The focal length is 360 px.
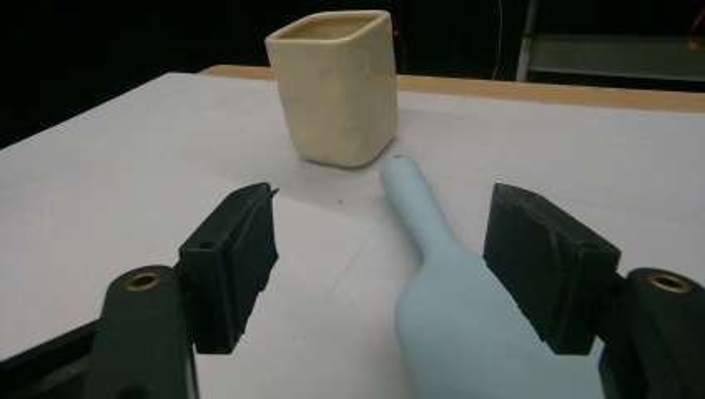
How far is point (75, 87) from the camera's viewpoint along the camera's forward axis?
72.4 centimetres

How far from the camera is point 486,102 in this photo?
37.3 cm

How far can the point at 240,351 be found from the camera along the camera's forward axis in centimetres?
18.9

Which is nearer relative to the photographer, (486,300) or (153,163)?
(486,300)

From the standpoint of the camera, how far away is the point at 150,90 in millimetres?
557

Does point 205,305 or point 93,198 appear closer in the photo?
point 205,305

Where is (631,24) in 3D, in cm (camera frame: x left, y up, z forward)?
(-96.4, 60.5, 123.9)

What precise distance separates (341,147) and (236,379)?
0.582ft

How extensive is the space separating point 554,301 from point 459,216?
173mm

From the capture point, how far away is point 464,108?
14.52 inches

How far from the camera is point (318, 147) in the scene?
299 millimetres

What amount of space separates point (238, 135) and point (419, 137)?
19.4 centimetres

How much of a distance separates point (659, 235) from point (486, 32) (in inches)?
58.04

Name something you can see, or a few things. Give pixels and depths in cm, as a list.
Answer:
- cup (336, 87): 25.5 cm
- brush (449, 308): 15.8 cm

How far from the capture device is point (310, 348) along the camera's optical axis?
18.5 cm

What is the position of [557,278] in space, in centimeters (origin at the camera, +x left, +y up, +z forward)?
(-4.3, -1.6, 7.5)

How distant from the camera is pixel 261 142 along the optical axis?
14.66 inches

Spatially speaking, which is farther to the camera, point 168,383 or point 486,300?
point 486,300
